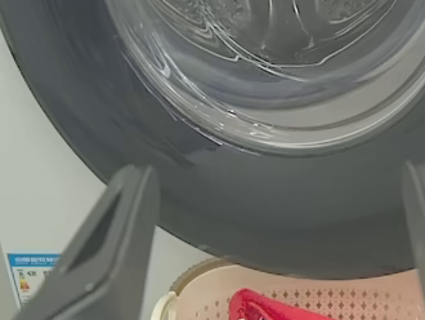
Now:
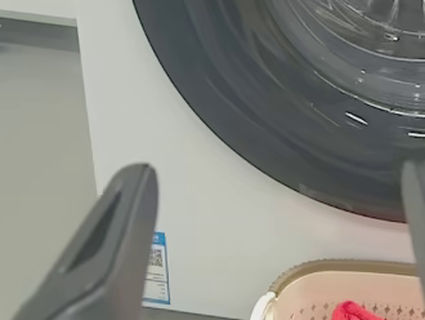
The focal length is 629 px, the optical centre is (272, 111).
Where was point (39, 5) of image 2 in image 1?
out of view
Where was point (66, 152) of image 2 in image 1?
out of view
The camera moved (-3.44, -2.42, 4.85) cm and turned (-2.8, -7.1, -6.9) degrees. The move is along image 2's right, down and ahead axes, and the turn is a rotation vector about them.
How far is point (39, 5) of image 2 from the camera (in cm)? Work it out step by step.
Same point in image 1: out of view, so can't triangulate
Estimated depth ≈ 112.5 cm
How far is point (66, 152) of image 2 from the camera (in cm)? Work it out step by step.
Same point in image 1: out of view, so can't triangulate
Estimated depth ≈ 88.1 cm
